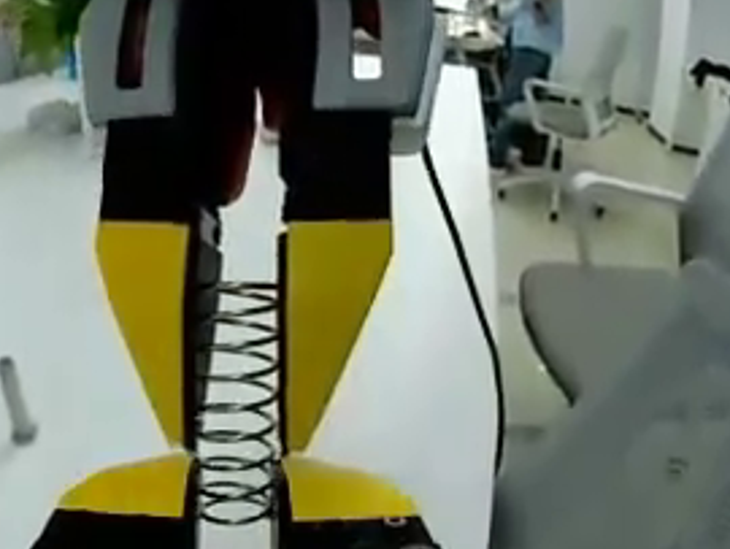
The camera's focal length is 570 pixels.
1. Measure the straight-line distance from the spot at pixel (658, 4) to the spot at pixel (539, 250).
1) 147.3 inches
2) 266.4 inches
1)
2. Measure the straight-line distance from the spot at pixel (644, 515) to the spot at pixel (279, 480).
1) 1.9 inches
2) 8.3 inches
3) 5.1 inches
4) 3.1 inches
2)
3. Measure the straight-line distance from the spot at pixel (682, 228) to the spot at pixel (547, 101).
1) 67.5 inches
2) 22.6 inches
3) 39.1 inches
1)
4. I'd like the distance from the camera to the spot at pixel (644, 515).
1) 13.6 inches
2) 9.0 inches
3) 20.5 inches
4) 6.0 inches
2)
